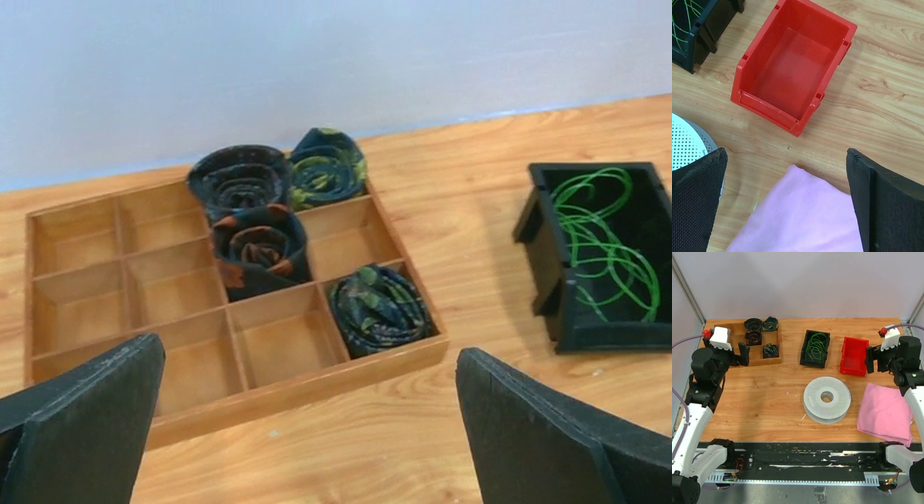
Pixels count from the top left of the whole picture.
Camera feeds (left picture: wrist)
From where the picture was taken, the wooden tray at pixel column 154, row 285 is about 20.4 inches away.
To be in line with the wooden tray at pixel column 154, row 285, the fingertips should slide 6.4 inches to the left.
